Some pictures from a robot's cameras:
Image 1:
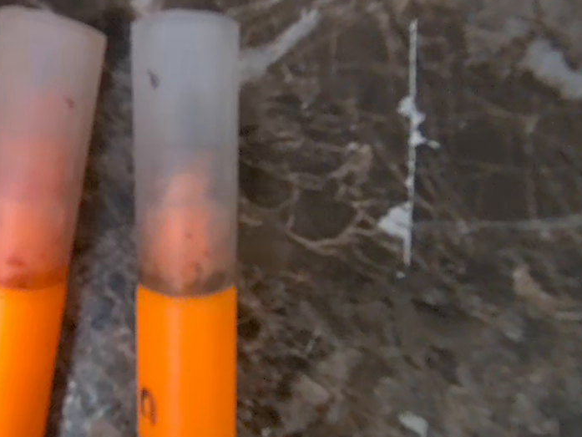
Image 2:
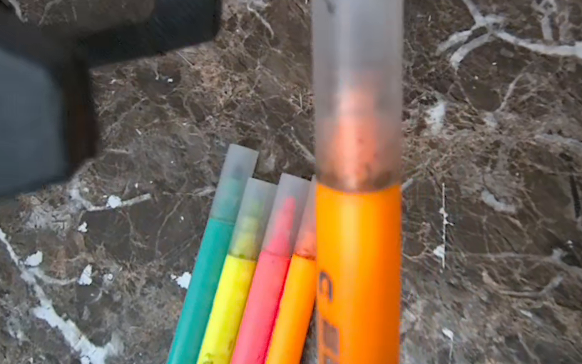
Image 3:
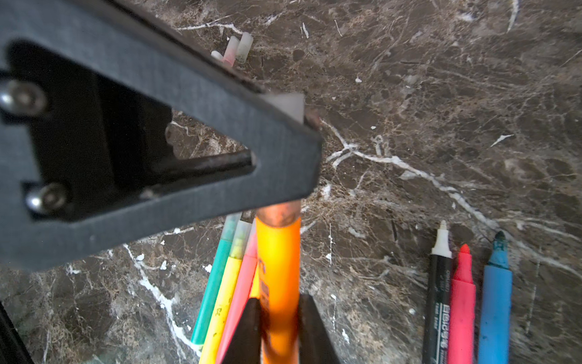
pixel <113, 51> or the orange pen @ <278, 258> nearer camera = pixel <113, 51>
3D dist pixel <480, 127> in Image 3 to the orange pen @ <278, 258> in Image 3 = 23 centimetres
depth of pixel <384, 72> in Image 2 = 7 centimetres
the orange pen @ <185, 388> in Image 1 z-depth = 8 centimetres
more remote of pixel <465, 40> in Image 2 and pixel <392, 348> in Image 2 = pixel <465, 40> in Image 2
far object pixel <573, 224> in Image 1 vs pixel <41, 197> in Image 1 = pixel <573, 224> in Image 1
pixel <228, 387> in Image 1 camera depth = 8 centimetres
